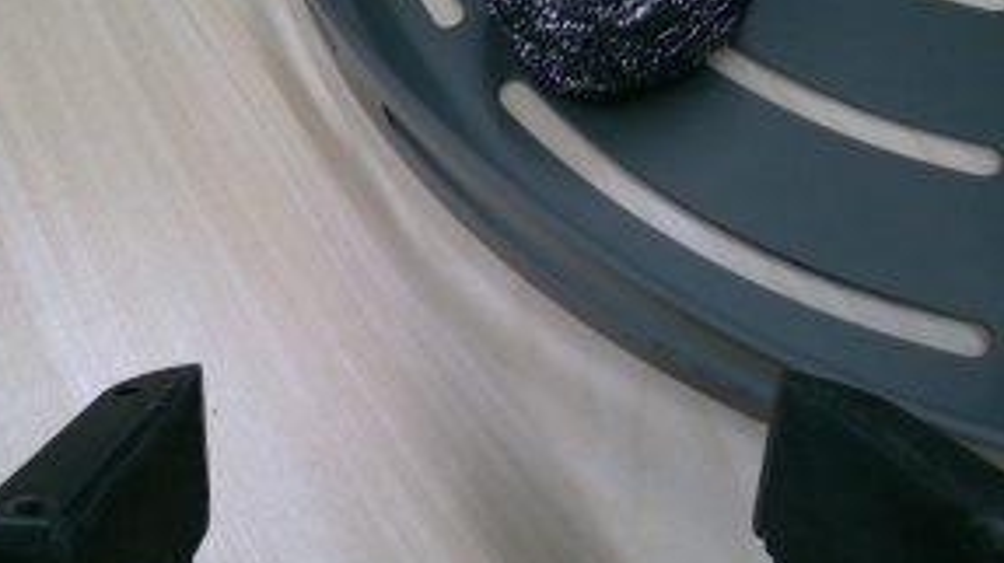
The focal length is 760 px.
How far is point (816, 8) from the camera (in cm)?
17.7
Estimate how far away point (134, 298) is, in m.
0.19
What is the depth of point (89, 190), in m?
0.20
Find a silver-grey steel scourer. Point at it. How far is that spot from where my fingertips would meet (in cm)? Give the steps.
Where the fingertips would meet: at (468, 397), depth ≈ 11.2 cm
Silver-grey steel scourer: at (617, 5), depth ≈ 14.8 cm
Forward = object depth − fingertip depth = 14.8 − 11.2 = 3.6 cm
Right of the fingertips ≈ 3.2 cm
Down from the fingertips ≈ -7.4 cm
Total distance = √(forward² + right² + down²) = √(3.6² + 3.2² + (-7.4)²) = 8.8 cm
